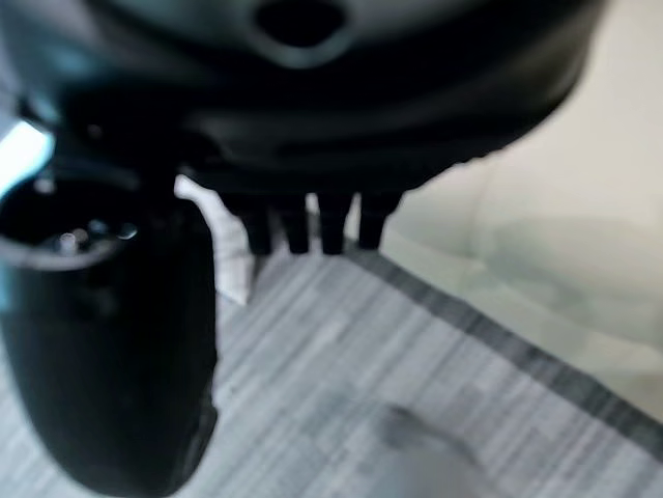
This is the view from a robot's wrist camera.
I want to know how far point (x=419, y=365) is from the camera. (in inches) 22.2 in.
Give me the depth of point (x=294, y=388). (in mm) 636 mm.
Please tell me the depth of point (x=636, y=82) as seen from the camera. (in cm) 22.6 cm.
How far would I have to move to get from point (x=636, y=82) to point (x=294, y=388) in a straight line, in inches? 25.3 in.
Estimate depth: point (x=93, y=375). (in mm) 76 mm.
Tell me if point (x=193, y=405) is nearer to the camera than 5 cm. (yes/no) No.
